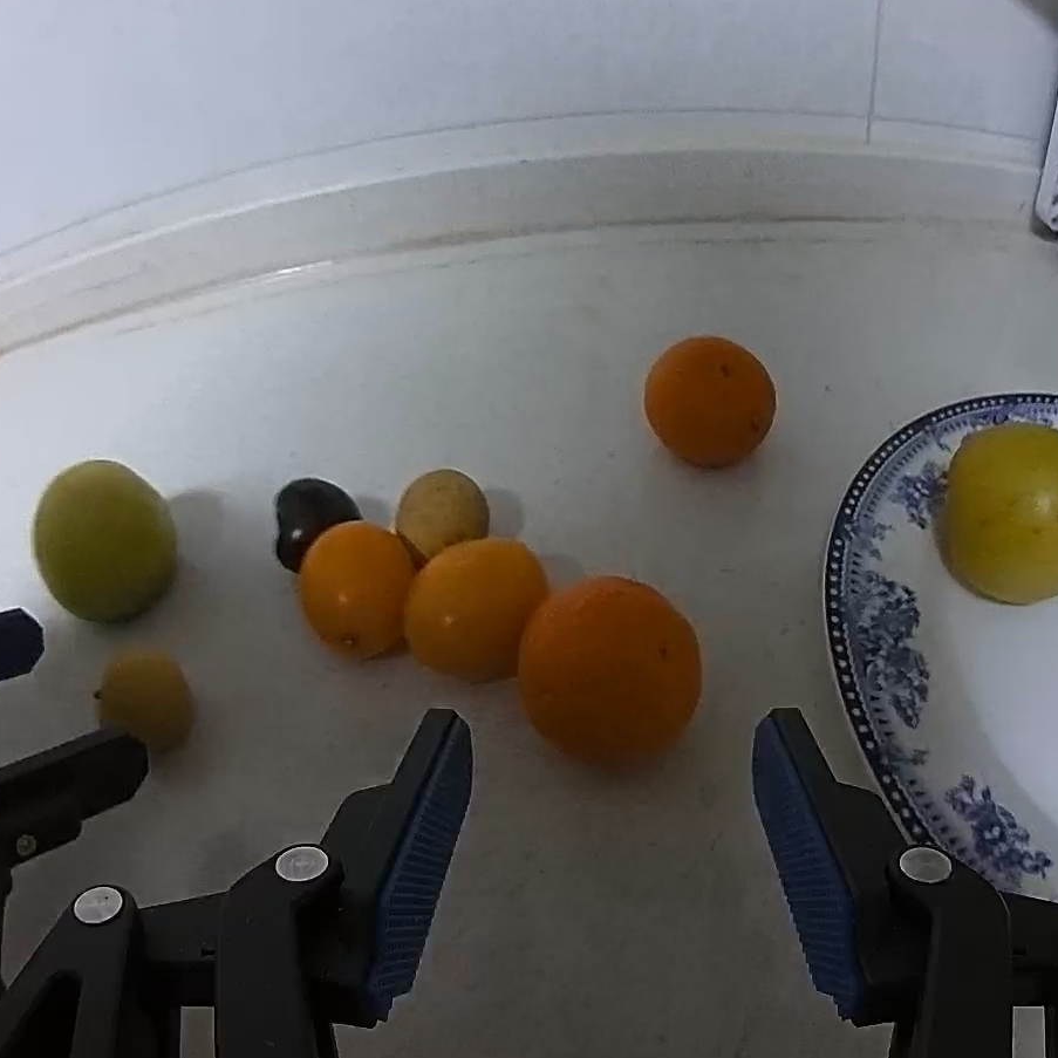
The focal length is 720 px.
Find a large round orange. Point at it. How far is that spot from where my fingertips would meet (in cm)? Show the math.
Where the fingertips would meet: pixel (620, 730), depth ≈ 12.9 cm
Large round orange: pixel (611, 659), depth ≈ 13.7 cm
Ahead = object depth - fingertip depth = 13.7 - 12.9 = 0.8 cm
Right of the fingertips ≈ -0.2 cm
Down from the fingertips ≈ -1.2 cm
Total distance = √(ahead² + right² + down²) = √(0.8² + (-0.2)² + (-1.2)²) = 1.5 cm
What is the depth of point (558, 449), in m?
0.233
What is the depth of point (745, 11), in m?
0.297
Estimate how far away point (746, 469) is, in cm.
22.4
